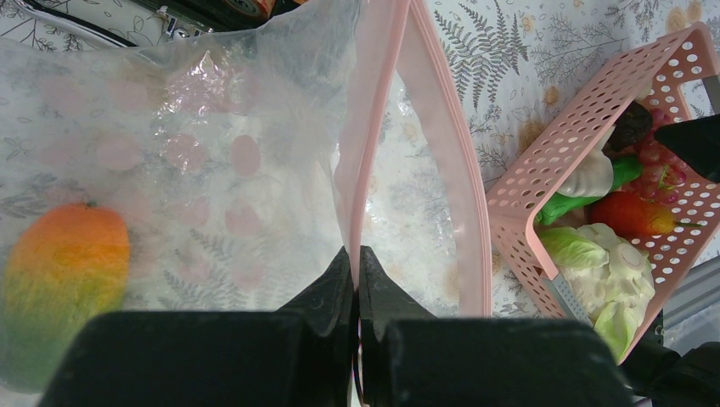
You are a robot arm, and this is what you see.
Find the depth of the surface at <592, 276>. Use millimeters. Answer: 350 millimeters
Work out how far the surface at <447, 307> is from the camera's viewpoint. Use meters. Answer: 0.377 meters
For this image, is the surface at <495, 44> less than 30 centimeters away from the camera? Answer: no
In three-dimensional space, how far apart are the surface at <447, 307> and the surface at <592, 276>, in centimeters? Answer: 14.1 centimeters
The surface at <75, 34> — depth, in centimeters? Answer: 23.6 centimeters
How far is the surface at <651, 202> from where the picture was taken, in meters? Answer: 0.397 meters
